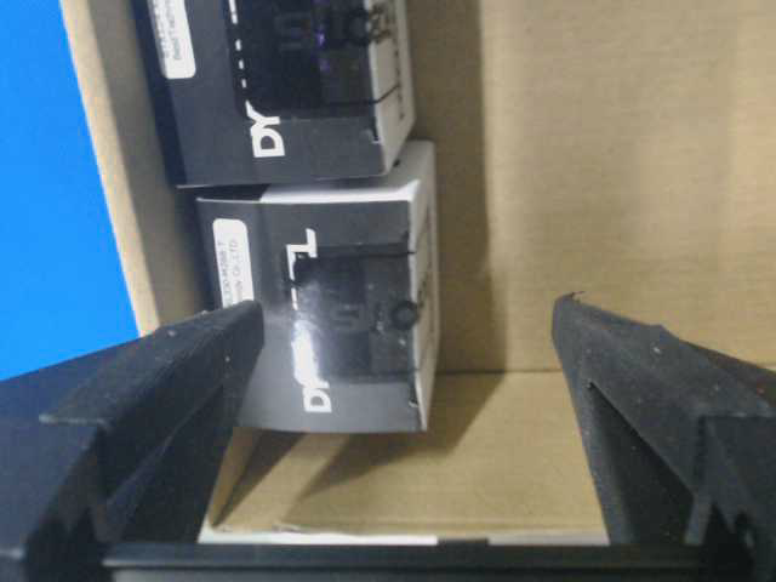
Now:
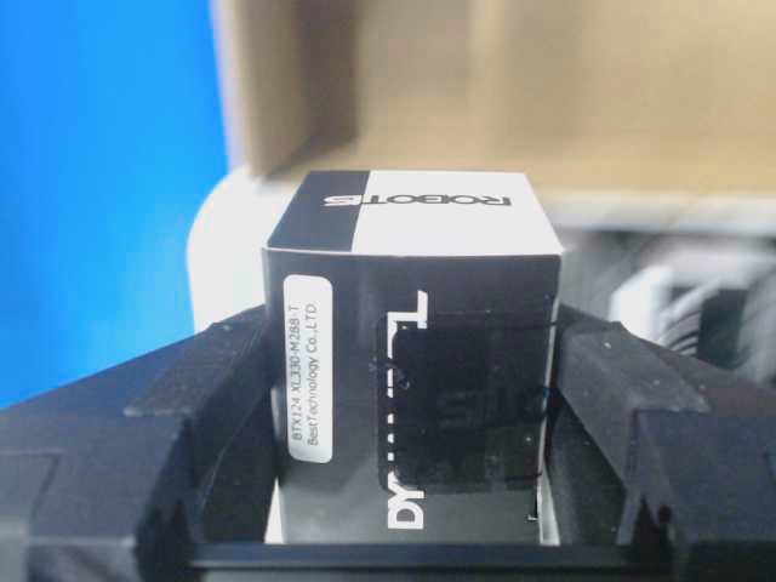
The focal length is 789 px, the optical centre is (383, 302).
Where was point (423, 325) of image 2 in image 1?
moved
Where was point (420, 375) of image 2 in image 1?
moved
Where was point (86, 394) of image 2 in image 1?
on the gripper
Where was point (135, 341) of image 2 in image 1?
out of view
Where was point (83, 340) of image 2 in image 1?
out of view
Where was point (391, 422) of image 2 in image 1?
moved
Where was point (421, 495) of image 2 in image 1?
moved
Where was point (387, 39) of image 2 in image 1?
hidden
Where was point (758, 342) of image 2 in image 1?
out of view
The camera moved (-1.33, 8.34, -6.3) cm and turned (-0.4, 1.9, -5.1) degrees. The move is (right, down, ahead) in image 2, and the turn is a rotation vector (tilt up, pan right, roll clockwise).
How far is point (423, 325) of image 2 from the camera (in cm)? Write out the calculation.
Same point in image 1: it moved, so can't triangulate
Estimated depth ~ 12.6 cm
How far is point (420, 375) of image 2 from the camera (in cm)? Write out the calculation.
Same point in image 1: it moved, so can't triangulate
Estimated depth ~ 12.9 cm
